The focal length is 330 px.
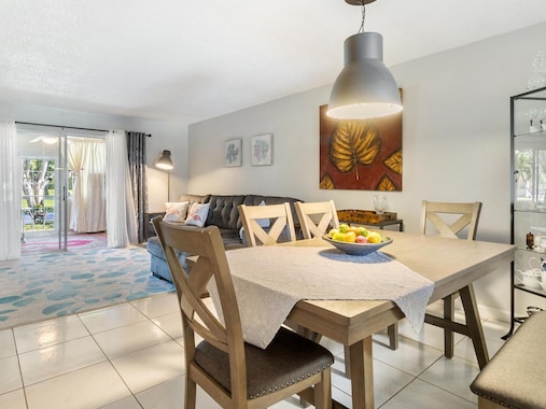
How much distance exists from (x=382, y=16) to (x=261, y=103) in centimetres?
263

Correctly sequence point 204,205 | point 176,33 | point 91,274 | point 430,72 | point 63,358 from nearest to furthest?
point 63,358, point 176,33, point 430,72, point 91,274, point 204,205

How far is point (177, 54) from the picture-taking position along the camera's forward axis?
2.96 metres

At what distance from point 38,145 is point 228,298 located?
20.2ft

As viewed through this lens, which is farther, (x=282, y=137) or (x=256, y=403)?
(x=282, y=137)

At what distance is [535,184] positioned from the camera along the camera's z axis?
8.02 feet

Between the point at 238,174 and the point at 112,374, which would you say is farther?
the point at 238,174

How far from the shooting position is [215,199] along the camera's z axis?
507 cm

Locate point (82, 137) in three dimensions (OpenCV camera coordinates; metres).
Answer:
(-3.23, -1.14, 5.36)

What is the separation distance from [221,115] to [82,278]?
3.31 m

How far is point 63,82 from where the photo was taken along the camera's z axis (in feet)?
12.1

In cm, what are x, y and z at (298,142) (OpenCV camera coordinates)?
(32, -80, 424)

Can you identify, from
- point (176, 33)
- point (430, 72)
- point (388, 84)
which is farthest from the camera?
point (430, 72)

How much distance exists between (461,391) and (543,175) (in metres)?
1.60

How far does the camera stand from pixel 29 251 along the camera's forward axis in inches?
202

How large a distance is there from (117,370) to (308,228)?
150cm

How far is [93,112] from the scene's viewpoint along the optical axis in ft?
17.3

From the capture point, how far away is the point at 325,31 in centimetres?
256

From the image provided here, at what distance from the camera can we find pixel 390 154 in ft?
10.9

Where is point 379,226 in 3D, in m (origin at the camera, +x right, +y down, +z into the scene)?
(0.96, 0.20, 3.04)

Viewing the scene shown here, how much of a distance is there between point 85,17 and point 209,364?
8.13 feet

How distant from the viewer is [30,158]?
5.50m

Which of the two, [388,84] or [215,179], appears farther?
[215,179]
